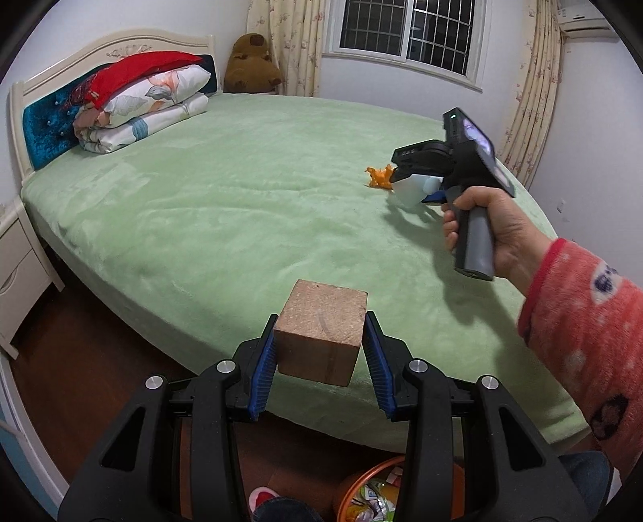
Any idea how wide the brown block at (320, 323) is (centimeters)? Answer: approximately 3.5 cm
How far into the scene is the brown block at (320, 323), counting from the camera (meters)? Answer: approximately 0.098 m
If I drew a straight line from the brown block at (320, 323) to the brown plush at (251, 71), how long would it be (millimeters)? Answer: approximately 2421 mm
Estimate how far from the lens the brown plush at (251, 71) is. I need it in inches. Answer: approximately 66.1 in
